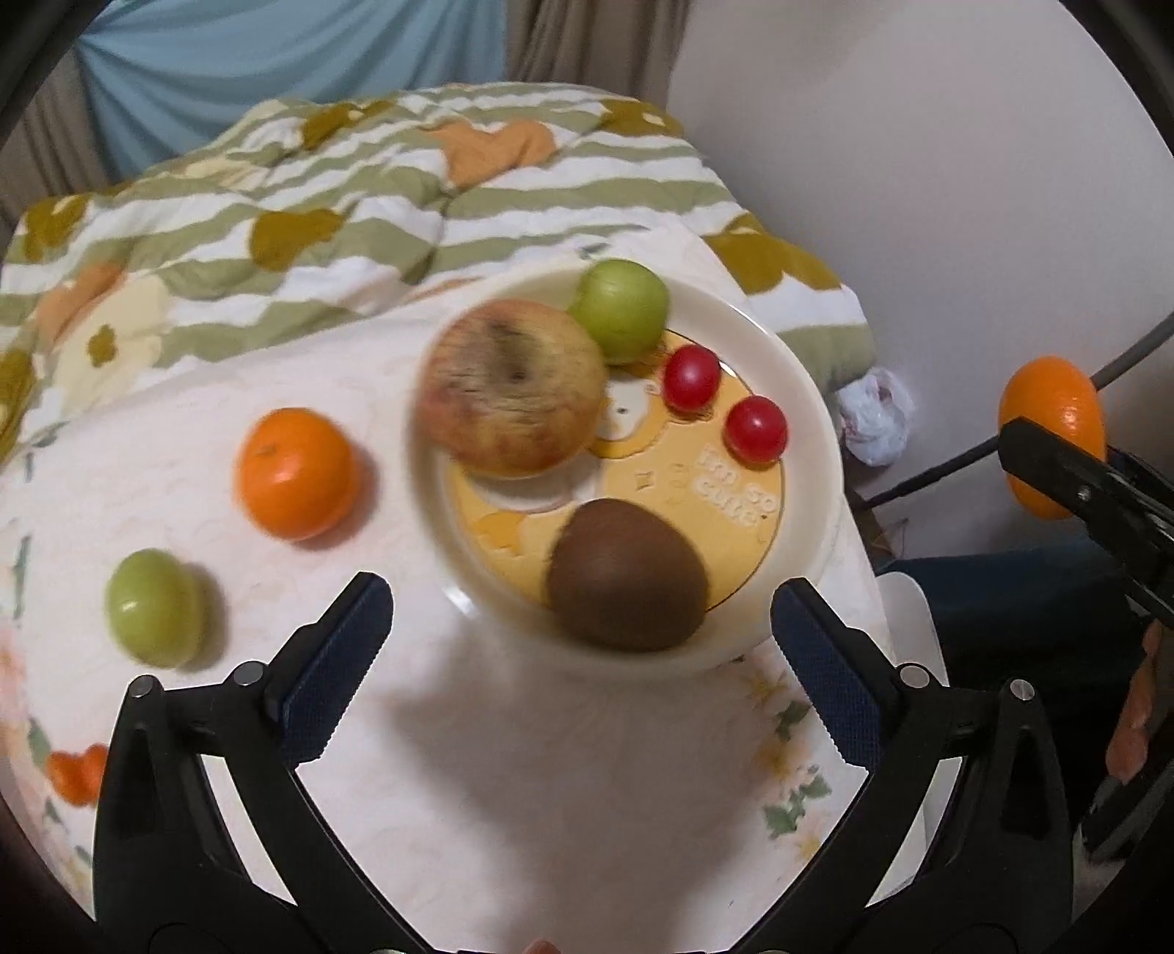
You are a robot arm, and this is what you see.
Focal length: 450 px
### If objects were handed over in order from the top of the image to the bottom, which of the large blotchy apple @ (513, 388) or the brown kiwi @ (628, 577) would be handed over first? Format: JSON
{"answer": "the large blotchy apple"}

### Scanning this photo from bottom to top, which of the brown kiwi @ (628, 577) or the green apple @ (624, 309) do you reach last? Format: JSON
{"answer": "the green apple"}

